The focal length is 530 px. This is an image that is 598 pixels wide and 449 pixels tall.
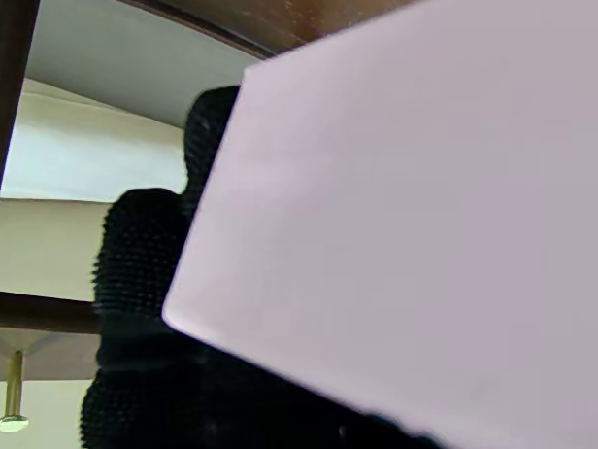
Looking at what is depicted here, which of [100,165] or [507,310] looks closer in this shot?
[507,310]

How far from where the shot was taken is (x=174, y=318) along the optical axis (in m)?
0.091

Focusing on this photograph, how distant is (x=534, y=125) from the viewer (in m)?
0.060

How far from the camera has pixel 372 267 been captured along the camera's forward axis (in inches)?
2.69

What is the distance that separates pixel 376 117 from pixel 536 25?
0.079 feet

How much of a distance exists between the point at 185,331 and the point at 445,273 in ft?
0.149

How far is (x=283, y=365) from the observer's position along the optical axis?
72mm

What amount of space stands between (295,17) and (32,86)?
0.230 metres

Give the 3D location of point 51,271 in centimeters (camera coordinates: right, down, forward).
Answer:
(-17.6, 3.5, 40.6)

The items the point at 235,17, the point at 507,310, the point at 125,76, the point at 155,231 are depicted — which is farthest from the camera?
the point at 125,76

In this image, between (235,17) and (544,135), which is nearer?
(544,135)

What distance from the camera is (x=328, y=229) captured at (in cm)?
7.5

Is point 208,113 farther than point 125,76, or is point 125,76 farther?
point 125,76

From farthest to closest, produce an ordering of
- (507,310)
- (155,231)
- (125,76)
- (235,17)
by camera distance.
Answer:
(125,76) > (235,17) > (155,231) > (507,310)

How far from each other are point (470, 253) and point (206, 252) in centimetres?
4.7

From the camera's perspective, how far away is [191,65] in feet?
1.141

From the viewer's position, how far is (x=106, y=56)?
13.83 inches

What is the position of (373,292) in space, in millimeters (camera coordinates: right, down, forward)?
(10, 9, 67)

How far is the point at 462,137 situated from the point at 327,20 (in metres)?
0.216

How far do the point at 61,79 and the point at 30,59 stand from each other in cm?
2.6

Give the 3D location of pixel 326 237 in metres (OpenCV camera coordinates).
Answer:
(0.004, 0.002, 0.075)

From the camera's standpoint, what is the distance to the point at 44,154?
40.7 cm

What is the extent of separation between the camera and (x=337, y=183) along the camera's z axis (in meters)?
0.077
